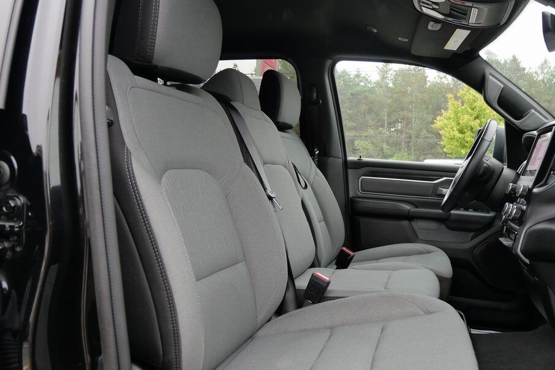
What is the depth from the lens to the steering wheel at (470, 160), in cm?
162.9
